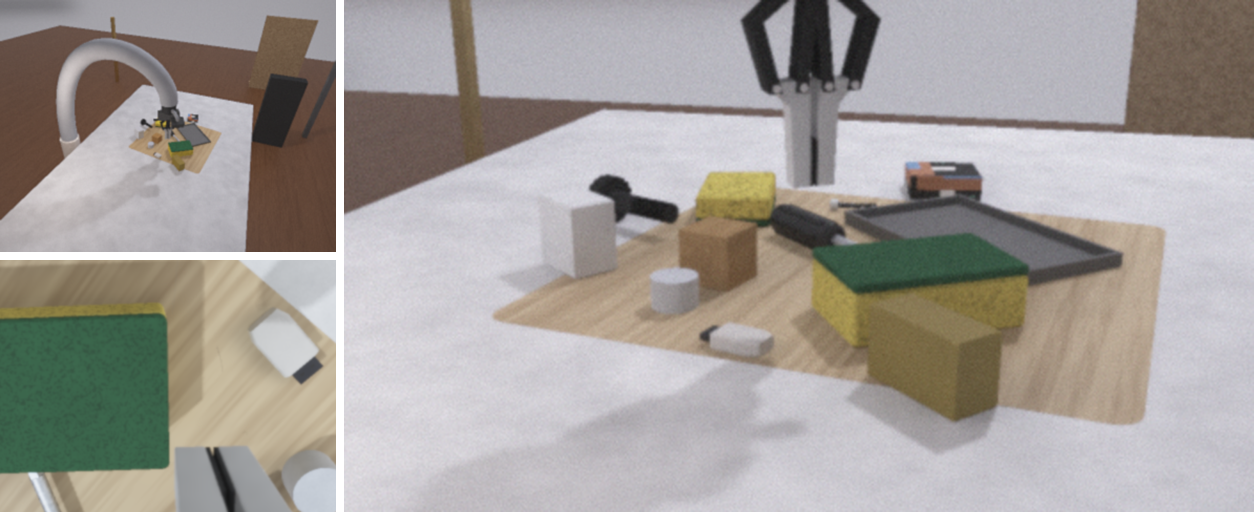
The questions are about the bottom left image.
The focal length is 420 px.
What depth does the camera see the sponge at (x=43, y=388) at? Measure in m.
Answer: Approximately 0.176 meters
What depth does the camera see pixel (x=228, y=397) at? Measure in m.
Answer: Approximately 0.223 meters
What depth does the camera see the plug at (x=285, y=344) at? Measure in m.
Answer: Approximately 0.204 meters
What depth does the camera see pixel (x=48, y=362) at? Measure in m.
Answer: Approximately 0.172 meters
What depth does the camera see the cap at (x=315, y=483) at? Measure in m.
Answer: Approximately 0.219 meters
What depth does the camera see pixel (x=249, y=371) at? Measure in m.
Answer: Approximately 0.218 meters
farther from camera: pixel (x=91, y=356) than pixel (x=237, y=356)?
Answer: No
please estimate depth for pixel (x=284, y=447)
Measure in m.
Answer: Approximately 0.234 meters
